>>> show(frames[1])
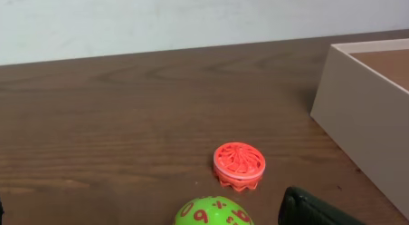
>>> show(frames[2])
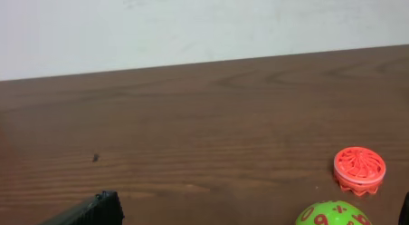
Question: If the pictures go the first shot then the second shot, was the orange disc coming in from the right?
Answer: no

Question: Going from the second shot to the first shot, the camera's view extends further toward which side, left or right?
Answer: right

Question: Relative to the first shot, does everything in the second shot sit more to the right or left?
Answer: right

